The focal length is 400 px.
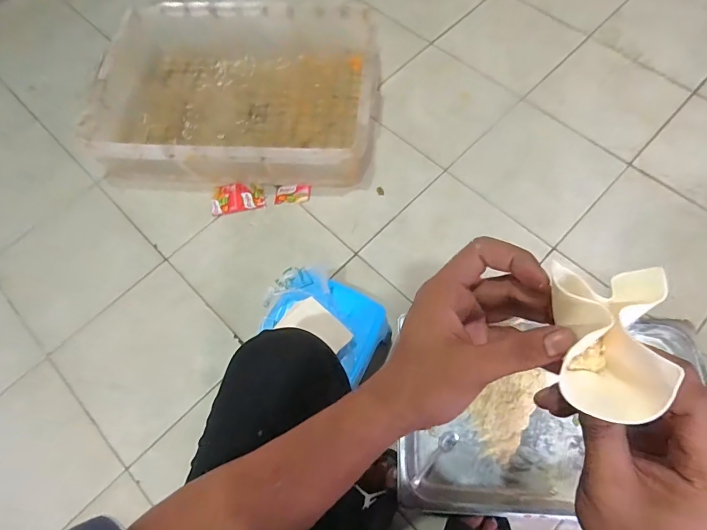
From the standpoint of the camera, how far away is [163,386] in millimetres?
799

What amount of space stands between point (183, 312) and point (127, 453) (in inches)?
11.17

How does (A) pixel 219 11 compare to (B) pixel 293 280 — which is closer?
(B) pixel 293 280

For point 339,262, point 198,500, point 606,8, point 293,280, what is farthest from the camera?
point 606,8

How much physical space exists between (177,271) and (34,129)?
2.147ft

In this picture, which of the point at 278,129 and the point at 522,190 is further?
the point at 278,129

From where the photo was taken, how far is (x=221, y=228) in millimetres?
941

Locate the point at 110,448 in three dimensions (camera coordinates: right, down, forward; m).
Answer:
(-0.459, 0.347, 0.747)

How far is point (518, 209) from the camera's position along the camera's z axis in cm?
90.7

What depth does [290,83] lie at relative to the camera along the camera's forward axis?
1117mm

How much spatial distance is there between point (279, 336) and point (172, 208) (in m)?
0.681

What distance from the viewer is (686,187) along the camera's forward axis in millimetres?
906

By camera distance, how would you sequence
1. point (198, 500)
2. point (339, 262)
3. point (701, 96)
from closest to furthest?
1. point (198, 500)
2. point (339, 262)
3. point (701, 96)

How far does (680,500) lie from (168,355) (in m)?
0.833

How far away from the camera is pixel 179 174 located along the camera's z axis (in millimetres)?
951

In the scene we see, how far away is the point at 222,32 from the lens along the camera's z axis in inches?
44.86

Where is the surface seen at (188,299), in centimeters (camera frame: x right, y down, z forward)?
(-35.5, 7.7, 86.4)

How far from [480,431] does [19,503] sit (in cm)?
84.4

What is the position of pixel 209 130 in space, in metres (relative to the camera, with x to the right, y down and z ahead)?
(-0.371, -0.343, 1.055)

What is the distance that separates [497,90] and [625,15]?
0.501 m

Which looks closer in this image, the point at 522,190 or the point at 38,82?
the point at 522,190

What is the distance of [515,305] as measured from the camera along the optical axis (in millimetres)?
257

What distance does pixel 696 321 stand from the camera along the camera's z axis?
785mm
